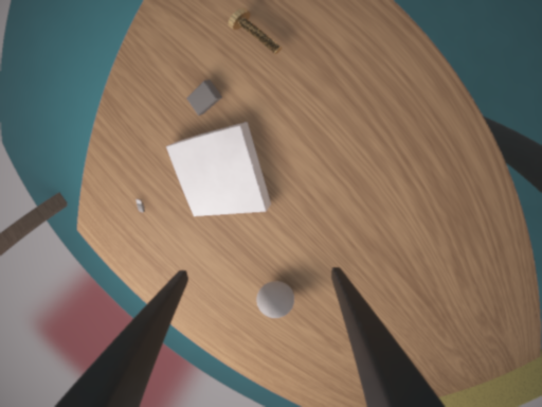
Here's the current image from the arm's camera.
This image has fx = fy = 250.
[request] Which has the larger distance to the camera, the plug near <140, 206> or the block near <203, 96>?
[reply] the plug
[request] depth of the spot at <351, 20>
(Unit: centimetres)
[reply] 20.8 centimetres
[request] Along the viewing direction, how far away is the ball near <275, 299> in centimetres?
[reply] 38.3 centimetres
[request] what depth is the spot at <208, 10> at
(Unit: centimetres)
[reply] 24.4 centimetres
[request] From where the camera stands, is the bolt near <242, 21> or the box near <220, 172> closer?
[reply] the bolt
[request] what is distance between the block near <203, 96> and the box near <220, 172>
(Unit: centimetres)
[reply] 10.5 centimetres
[request] Which of these is closer to the viewer: the spot at <264, 136> or the spot at <229, 351>?
[reply] the spot at <264, 136>
[request] Would you say the spot at <115, 155> or the spot at <360, 5> is farther from the camera?
[reply] the spot at <115, 155>
